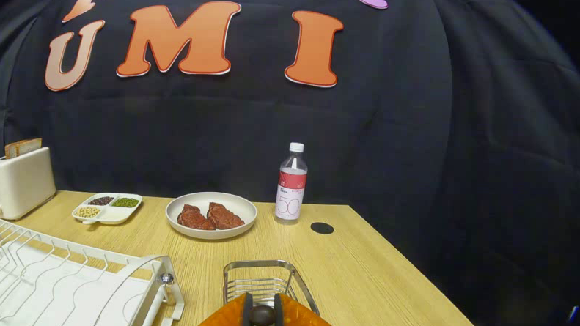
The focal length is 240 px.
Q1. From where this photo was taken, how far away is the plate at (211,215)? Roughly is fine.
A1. 45 centimetres.

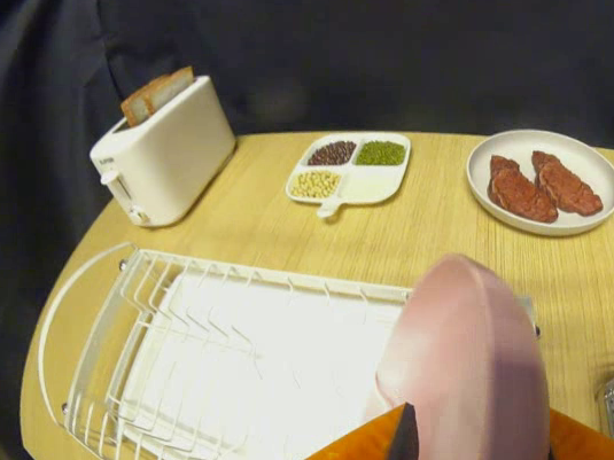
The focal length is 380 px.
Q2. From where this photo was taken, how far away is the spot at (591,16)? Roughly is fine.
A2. 32 centimetres.

